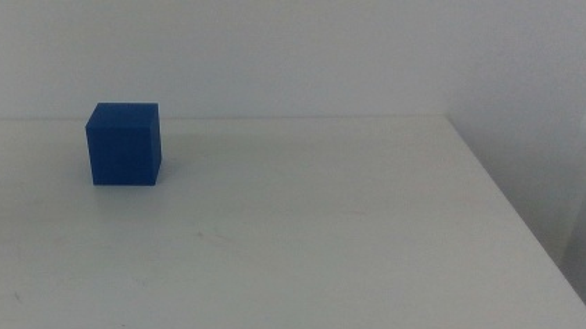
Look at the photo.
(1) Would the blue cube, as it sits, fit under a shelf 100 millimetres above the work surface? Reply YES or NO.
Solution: YES.
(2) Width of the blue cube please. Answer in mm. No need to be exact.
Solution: ~56 millimetres.
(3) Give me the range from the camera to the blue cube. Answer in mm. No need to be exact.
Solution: ~495 millimetres.
